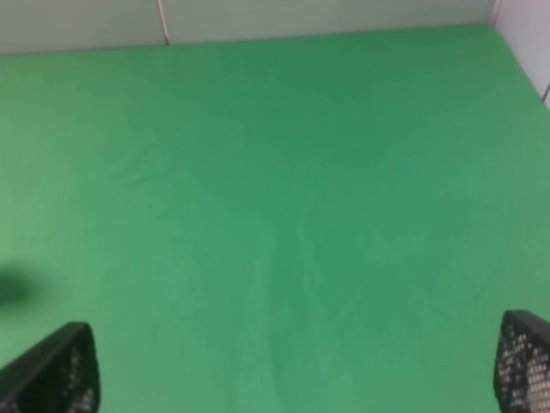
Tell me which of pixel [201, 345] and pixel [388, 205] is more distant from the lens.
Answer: pixel [388, 205]
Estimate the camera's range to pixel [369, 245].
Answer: 448 millimetres
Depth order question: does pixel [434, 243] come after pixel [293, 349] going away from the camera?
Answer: yes
